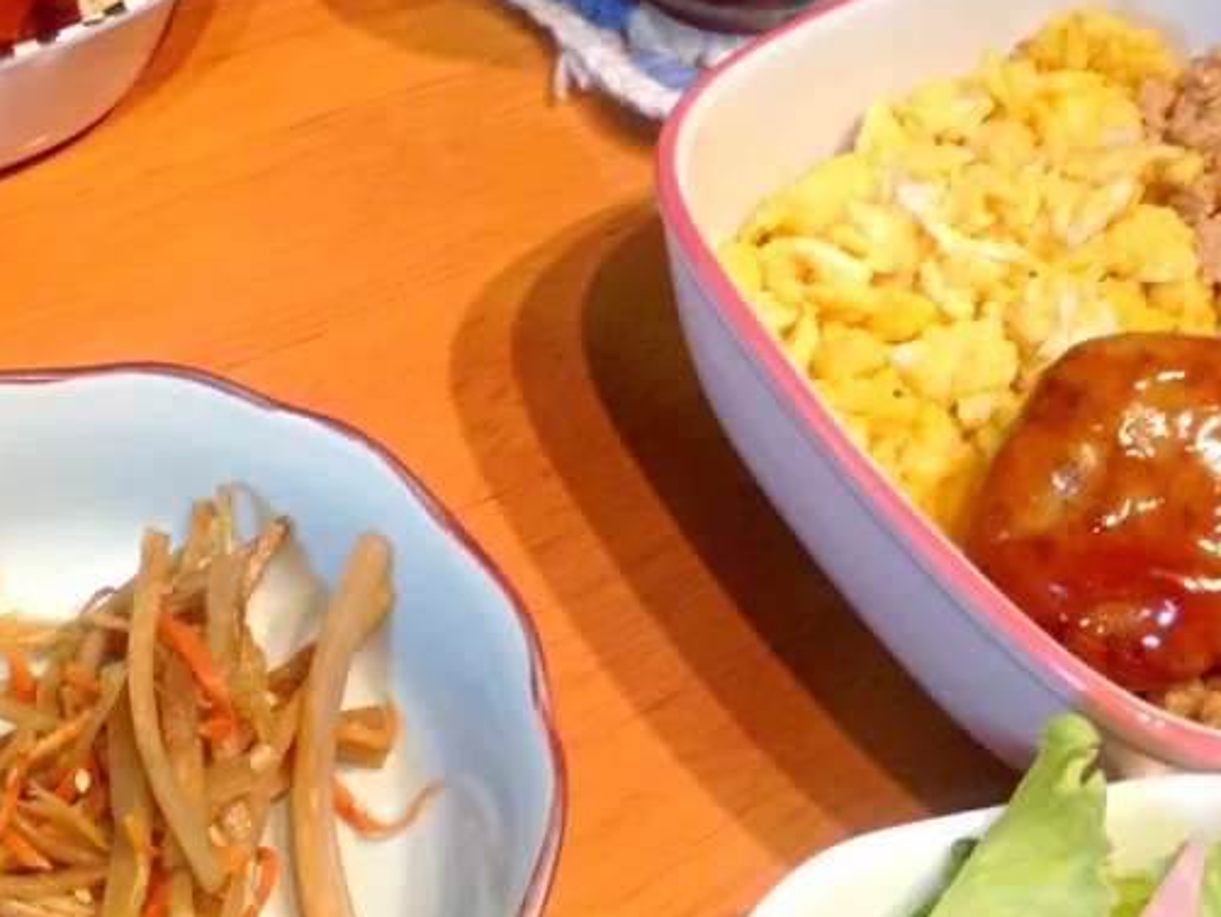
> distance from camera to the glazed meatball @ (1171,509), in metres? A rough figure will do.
Approximately 0.37 m.
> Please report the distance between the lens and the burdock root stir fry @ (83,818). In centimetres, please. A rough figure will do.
Roughly 37 cm from the viewpoint.
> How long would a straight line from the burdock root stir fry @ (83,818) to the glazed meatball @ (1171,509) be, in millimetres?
My estimate is 157 mm.
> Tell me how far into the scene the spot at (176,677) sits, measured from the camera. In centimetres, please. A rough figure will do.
It's 38 cm away.
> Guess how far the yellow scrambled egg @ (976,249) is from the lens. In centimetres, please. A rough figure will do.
Estimated at 41 cm.
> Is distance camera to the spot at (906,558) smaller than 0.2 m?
no
